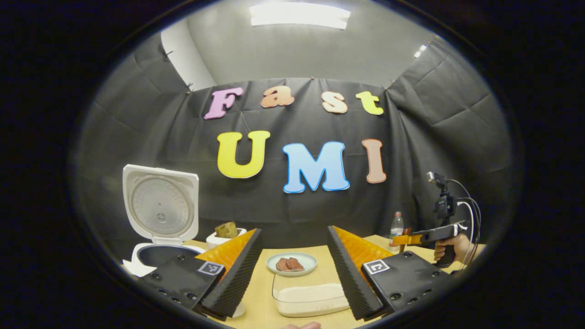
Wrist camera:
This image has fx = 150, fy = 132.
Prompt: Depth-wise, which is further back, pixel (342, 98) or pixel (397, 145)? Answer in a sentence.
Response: Pixel (342, 98), it's more distant.

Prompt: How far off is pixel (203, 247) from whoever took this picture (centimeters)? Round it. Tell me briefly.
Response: Somewhere near 63 centimeters.

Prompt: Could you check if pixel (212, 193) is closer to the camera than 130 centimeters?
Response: yes

